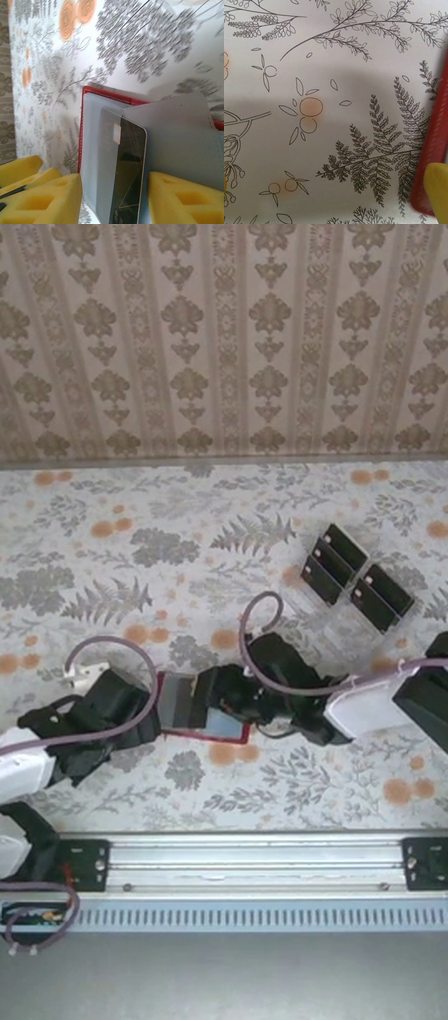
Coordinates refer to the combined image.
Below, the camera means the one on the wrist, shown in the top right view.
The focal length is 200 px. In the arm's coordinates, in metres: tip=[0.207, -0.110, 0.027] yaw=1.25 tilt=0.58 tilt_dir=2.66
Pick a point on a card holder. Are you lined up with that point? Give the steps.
Card holder: at (439, 125)
Going straight down, the gripper lands at: (321, 165)
Gap right in the image ≈ 0.067 m
Gap up in the image ≈ 0.021 m
Image right, in the arm's axes = (cos(yaw), sin(yaw)) = (cos(1.25), sin(1.25)) = (0.315, 0.949)
Image up, in the arm's axes = (-sin(yaw), cos(yaw)) = (-0.949, 0.315)
Move = gap right × image right + gap up × image up = 0.067 × (0.315, 0.949) + 0.021 × (-0.949, 0.315) = (0.001, 0.070) m
New position = tip + move = (0.207, -0.110) + (0.001, 0.070) = (0.208, -0.040) m
Distance to move = √(0.001² + 0.070²) = 0.070 m
Lined up (within 0.02 m)? 0.070 ≥ 0.02, so no
